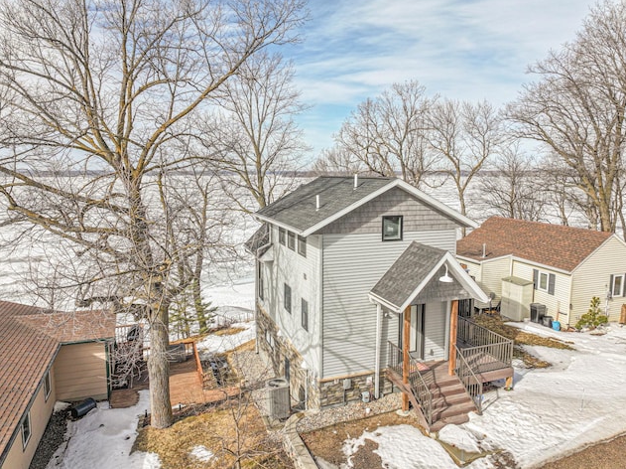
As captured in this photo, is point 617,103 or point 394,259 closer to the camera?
point 394,259

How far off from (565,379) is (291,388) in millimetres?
9853

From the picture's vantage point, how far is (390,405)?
486 inches

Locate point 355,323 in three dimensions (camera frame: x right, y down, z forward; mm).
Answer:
(1326, 2761, 12361)

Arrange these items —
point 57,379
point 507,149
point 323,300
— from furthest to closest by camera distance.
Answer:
1. point 507,149
2. point 57,379
3. point 323,300

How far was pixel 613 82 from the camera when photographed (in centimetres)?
2373

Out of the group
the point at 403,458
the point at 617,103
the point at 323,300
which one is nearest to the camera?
the point at 403,458

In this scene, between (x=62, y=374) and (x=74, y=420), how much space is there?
2.07 m

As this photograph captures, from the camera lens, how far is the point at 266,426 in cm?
1234

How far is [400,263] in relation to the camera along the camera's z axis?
40.3 feet

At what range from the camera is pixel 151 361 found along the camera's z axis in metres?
12.8

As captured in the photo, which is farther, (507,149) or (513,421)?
(507,149)

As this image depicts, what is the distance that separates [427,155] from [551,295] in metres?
20.8

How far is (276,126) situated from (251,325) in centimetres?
1357

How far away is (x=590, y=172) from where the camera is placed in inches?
1101

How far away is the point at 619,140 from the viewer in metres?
24.7

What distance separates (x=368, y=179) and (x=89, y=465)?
12124 millimetres

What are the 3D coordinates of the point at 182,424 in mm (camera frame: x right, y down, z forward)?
(-4355, 6316, 13233)

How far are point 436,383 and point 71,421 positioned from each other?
12.2 metres

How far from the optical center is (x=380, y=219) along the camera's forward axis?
12.3 m

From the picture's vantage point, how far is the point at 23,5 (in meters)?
10.6

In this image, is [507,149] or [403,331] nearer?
[403,331]

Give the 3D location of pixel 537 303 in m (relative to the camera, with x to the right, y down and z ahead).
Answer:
(11.71, 3.60, 20.73)
